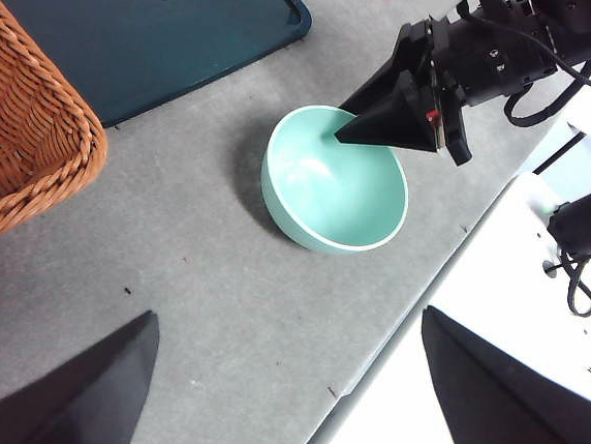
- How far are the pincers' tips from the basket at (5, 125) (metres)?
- 0.263 m
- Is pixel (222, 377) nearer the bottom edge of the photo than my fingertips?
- yes
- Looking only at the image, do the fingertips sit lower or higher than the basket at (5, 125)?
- lower
